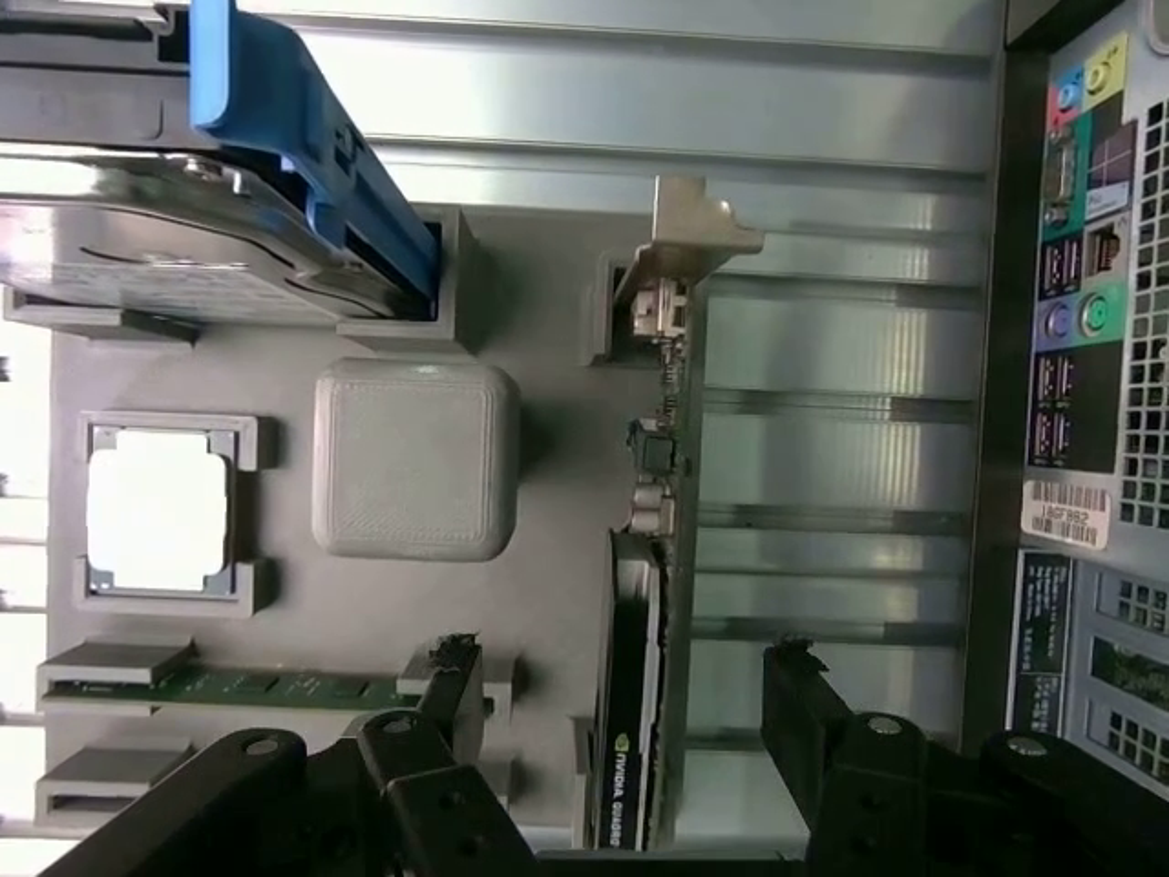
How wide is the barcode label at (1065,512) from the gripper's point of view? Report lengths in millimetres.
Around 17 mm across.
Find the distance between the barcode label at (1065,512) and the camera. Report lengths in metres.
It's about 0.214 m away.
